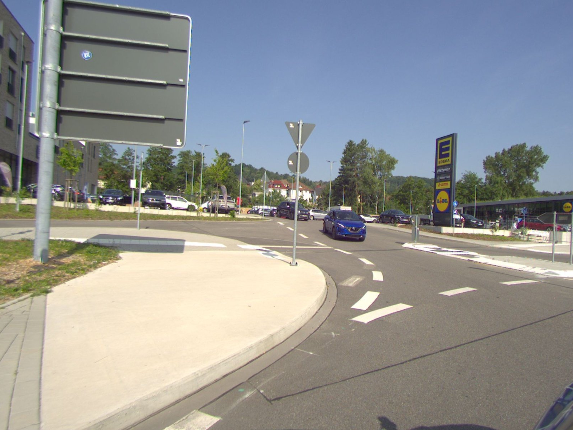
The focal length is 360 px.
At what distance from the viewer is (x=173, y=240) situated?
13.2 m

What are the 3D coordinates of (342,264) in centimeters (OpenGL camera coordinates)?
(176, -147, -1102)

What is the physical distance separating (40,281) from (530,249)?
2313 cm

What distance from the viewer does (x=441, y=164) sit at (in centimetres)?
3211

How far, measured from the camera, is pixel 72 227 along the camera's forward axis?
1585cm

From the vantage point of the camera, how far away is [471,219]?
2994cm

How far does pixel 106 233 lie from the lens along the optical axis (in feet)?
44.0

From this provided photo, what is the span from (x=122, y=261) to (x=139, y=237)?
477cm

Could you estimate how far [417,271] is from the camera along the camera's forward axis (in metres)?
10.2

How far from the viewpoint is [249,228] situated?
22.0 m

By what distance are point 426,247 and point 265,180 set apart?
47.8ft

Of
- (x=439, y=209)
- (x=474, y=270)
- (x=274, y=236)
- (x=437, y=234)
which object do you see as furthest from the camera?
(x=439, y=209)

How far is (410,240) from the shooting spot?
21.9 m

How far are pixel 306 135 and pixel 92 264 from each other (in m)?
6.01

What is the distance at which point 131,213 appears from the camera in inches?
979

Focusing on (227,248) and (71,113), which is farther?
(227,248)

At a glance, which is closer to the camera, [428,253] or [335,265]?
[335,265]

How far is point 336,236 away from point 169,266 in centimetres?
1306

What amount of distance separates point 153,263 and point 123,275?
154 centimetres

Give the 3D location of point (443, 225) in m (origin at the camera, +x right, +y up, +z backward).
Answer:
(14.14, -0.91, -31.77)

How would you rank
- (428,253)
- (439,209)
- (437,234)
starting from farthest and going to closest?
(439,209) → (437,234) → (428,253)

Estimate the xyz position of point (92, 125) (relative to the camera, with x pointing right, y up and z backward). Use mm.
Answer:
(-4262, 1889, -7851)

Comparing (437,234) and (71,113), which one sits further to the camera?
(437,234)
